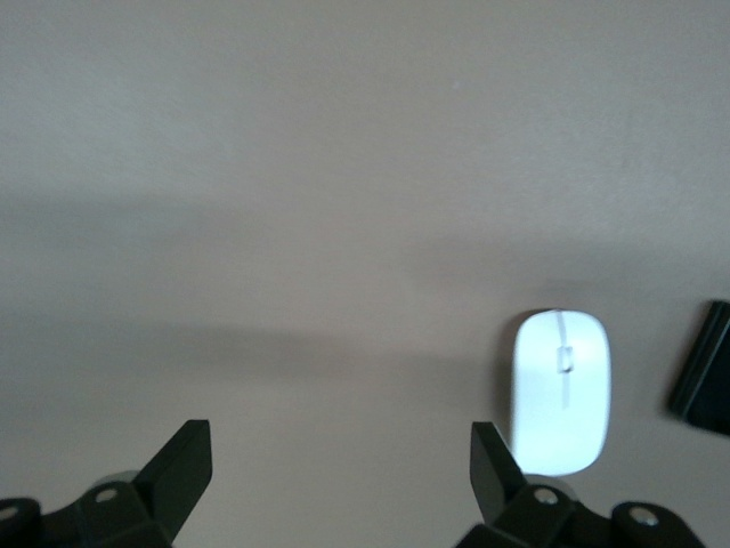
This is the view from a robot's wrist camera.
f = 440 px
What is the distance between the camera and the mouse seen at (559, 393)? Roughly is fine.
26 cm or so.
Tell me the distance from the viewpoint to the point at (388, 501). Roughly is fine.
30 cm, roughly.
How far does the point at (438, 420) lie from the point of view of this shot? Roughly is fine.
29 cm.
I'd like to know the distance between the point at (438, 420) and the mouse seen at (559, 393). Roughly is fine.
Just about 8 cm.
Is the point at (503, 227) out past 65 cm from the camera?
no
